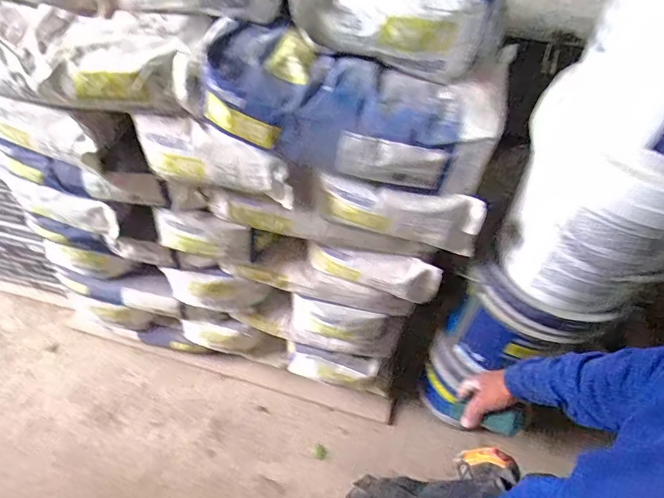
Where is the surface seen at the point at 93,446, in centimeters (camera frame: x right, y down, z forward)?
(-70.7, 58.3, 138.5)

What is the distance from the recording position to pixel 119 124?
920 millimetres

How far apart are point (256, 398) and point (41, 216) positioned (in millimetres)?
793

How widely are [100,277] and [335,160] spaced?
83.7 centimetres

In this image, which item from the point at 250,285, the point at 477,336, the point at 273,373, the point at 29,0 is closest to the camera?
the point at 29,0

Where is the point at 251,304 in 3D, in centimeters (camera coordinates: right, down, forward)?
(-20.9, 14.3, 121.4)

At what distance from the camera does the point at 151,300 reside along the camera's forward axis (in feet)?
4.247

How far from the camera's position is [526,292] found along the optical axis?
2.770ft

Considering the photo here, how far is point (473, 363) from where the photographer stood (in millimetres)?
1103

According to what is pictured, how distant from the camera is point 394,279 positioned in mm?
979

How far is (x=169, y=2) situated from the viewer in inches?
30.17

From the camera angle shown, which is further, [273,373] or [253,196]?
[273,373]

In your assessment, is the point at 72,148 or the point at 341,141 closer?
the point at 341,141

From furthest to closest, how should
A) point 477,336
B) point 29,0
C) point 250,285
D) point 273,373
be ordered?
point 273,373 > point 250,285 > point 477,336 > point 29,0

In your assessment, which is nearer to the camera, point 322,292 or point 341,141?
point 341,141

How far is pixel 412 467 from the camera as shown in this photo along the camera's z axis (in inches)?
55.49

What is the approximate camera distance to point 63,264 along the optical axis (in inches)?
50.52

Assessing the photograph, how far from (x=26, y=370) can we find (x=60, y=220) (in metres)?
0.726

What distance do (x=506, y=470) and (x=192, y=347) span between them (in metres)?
1.053

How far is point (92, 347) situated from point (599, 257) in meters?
1.499

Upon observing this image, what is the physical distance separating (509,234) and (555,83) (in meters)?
0.262

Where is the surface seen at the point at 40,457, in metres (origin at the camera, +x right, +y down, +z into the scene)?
(-0.840, 0.601, 1.346)

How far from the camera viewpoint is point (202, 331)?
4.401 ft
